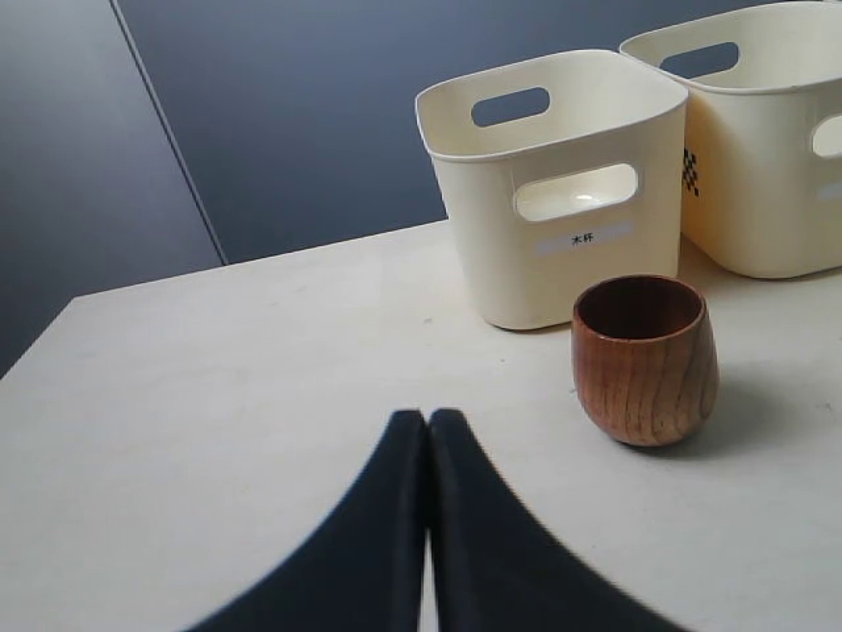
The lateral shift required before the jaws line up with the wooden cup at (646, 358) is twelve centimetres to the right.
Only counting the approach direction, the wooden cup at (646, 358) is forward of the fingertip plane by twenty centimetres.
